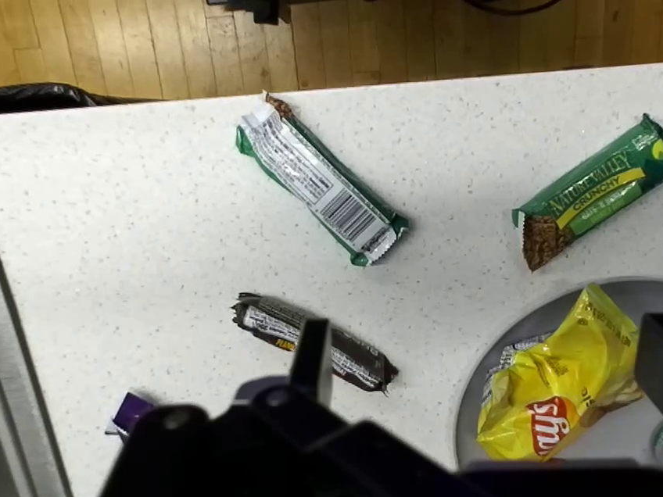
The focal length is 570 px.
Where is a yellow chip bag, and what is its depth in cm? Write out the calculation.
Pixel: (568, 381)
Edges: (525, 350), (593, 424)
Size in pixels = √((593 − 525)² + (424 − 350)²) = 100 px
Physical size ≈ 7.7 cm
Distance from the camera = focal length × physical size / size in pixels = 570 × 7.7 / 100 = 43.9 cm
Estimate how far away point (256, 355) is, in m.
0.454
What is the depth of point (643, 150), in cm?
39.1
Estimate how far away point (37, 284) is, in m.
0.434
